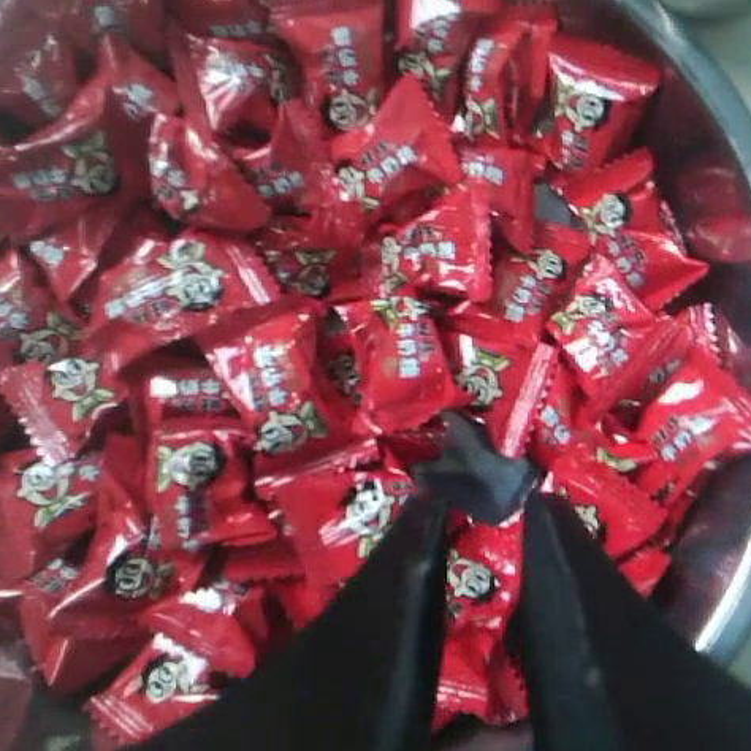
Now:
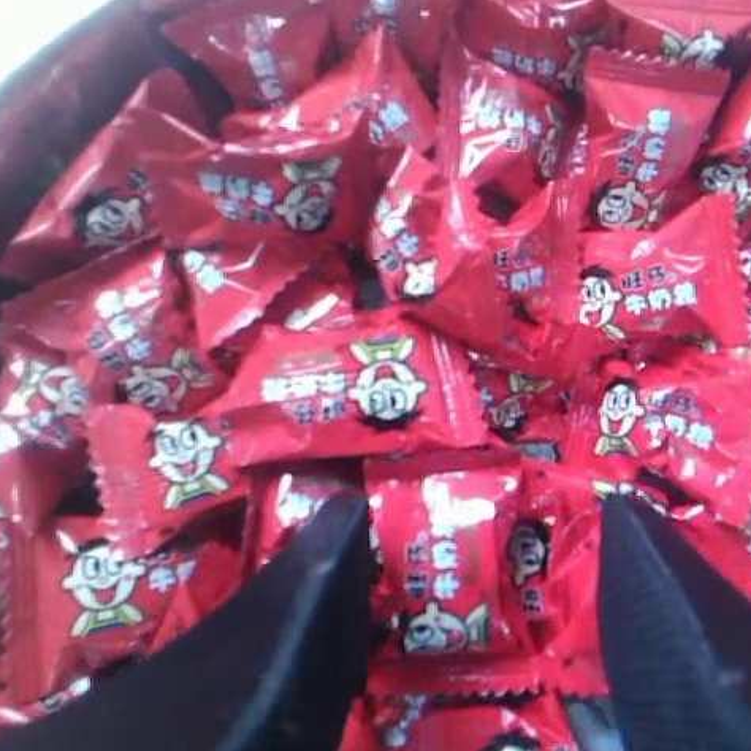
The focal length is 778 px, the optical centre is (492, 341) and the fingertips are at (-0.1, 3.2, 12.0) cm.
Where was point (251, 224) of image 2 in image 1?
[61, 201]
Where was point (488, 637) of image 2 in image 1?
[323, 424]
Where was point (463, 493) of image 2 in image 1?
[271, 333]
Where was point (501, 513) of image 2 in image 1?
[304, 338]
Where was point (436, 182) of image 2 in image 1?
[182, 129]
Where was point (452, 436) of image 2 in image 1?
[253, 300]
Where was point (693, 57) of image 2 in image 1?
out of view
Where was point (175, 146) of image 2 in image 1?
out of view
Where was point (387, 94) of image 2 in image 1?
[129, 80]
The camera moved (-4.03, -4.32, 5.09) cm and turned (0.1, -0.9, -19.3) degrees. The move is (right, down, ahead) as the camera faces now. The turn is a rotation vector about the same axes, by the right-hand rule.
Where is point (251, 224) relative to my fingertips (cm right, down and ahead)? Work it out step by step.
In image 1: (61, 201)
Lens distortion: small
Corrected for the turn = (61, 201) rotated by (-0.1, 0.9, 19.3) degrees = (146, 72)
Shift in y = 72 − 224 = -152 px
Pixels from centre = 72 − 341 = -269 px
Depth = (focal length × move down − pixels from centre × move ahead) ÷ shift = (778 × (-4.32) − (-269) × 5.09) ÷ (-152) = (-3360.96 − (-1369.21)) ÷ (-152) = -1991.75 ÷ (-152) = 13.1 cm
Right of the camera = (x − centre x) × depth ÷ focal length = (251 − 492) × 13.1 ÷ 778 = -4.1 cm
Down from the camera = (y − centre y) × depth ÷ focal length = (224 − 341) × 13.1 ÷ 778 = -2.0 cm
From the fingertips = (right, down, depth) − fingertips = (-4.1, -2.0, 13.1) − (-0.1, 3.2, 12.0) = (-4.0, -5.2, 1.1) cm
Between the fingers? no
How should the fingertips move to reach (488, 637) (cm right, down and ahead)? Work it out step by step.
In image 1: (323, 424)
Lens distortion: small
Corrected for the turn = (323, 424) rotated by (-0.1, 0.9, 19.3) degrees = (317, 367)
Shift in y = 367 − 637 = -270 px
Pixels from centre = 367 − 341 = 26 px
Depth = (focal length × move down − pixels from centre × move ahead) ÷ shift = (778 × (-4.32) − 26 × 5.09) ÷ (-270) = (-3360.96 − 132.34) ÷ (-270) = -3493.3 ÷ (-270) = 12.9 cm
Right of the camera = (x − centre x) × depth ÷ focal length = (488 − 492) × 12.9 ÷ 778 = -0.1 cm
Down from the camera = (y − centre y) × depth ÷ focal length = (637 − 341) × 12.9 ÷ 778 = 4.9 cm
From the fingertips = (right, down, depth) − fingertips = (-0.1, 4.9, 12.9) − (-0.1, 3.2, 12.0) = (0.0, 1.7, 0.9) cm
Between the fingers? no
